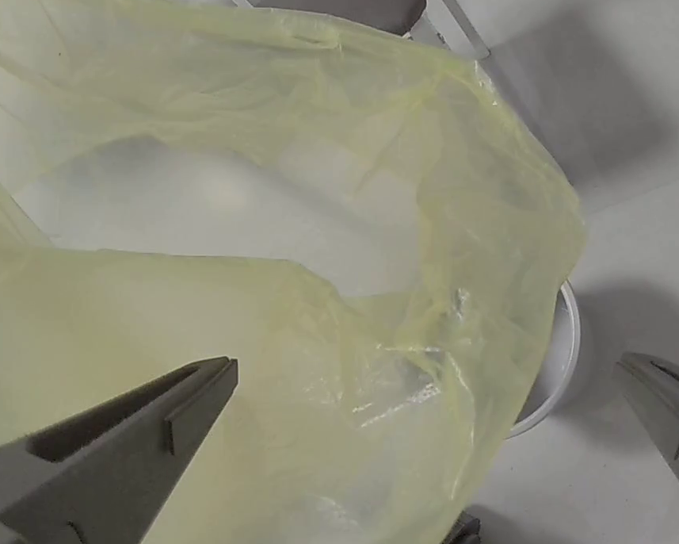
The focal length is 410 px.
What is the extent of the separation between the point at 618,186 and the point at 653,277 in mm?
162

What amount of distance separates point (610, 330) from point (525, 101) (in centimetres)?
47.3

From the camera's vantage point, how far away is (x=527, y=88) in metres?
0.72

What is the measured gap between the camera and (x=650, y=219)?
0.52 m

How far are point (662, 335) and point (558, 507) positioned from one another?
0.29 metres

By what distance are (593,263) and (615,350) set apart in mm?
139

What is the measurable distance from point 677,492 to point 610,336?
242 millimetres

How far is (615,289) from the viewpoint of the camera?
0.54 m

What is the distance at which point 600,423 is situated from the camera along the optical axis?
20.33 inches

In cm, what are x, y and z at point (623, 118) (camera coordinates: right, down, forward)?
(49.3, -24.7, 56.9)

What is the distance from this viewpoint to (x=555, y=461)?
54.8 centimetres

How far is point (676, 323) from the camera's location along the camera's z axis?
0.47 m

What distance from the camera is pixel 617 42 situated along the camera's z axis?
1.948ft

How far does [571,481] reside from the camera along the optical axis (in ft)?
1.72

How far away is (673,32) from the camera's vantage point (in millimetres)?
513

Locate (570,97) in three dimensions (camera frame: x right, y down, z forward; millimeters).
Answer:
(438, -318, 650)

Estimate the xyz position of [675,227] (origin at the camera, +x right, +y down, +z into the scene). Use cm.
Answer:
(49.4, -3.8, 48.7)

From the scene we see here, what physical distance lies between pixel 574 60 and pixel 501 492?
79.7 centimetres
